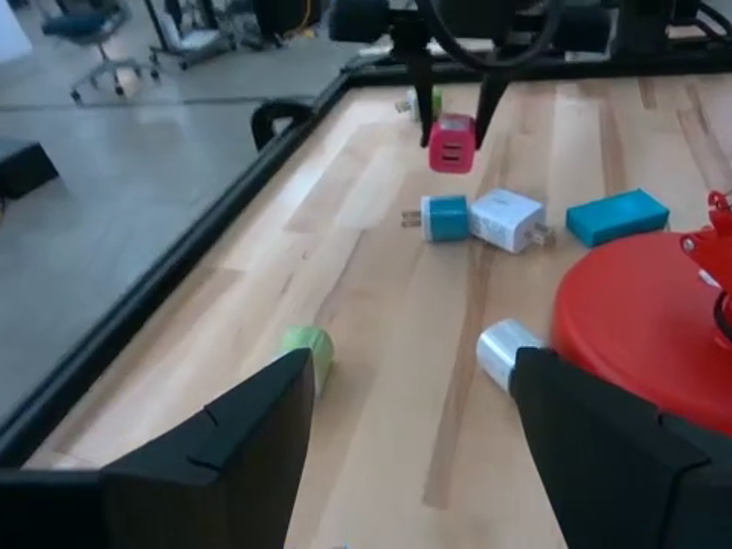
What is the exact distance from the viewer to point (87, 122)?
10.969ft

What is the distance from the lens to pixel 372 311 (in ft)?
1.117

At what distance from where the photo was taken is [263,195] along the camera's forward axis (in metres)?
0.493

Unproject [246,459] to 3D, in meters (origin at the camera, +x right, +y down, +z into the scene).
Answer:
(-0.016, 0.024, 0.064)

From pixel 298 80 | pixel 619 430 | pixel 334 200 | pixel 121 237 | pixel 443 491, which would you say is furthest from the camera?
pixel 298 80

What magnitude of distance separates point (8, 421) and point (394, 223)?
29.9 cm

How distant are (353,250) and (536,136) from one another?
240 millimetres

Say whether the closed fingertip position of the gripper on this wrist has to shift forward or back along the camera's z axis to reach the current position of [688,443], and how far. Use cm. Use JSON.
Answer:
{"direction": "back", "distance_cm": 4.6}

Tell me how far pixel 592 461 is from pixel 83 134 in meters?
3.739

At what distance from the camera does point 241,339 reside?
339 mm

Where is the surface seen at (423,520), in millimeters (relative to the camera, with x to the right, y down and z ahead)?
(26, 113, 224)

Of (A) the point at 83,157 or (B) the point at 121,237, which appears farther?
(A) the point at 83,157

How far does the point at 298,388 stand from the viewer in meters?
0.088

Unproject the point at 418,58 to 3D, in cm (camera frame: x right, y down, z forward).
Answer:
(3.7, -15.0, 34.3)

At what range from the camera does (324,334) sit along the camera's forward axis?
0.970ft

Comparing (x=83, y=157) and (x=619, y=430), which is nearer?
(x=619, y=430)

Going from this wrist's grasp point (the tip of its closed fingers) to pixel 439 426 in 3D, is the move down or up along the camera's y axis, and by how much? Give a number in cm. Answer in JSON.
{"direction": "down", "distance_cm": 6.1}

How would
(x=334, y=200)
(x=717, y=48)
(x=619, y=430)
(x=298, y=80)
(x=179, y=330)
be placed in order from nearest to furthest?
(x=619, y=430)
(x=179, y=330)
(x=334, y=200)
(x=717, y=48)
(x=298, y=80)

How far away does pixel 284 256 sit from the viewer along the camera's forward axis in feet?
1.338

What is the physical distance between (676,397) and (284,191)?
379 mm

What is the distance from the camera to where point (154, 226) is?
2.173m

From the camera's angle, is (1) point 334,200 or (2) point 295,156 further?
(2) point 295,156

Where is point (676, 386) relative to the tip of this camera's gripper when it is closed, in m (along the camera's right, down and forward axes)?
(0.133, 0.032, 0.117)

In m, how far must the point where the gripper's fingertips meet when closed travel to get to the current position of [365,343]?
0.211

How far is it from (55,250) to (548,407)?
2482 mm

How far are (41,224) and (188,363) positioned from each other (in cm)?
249.5

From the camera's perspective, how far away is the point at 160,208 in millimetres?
2302
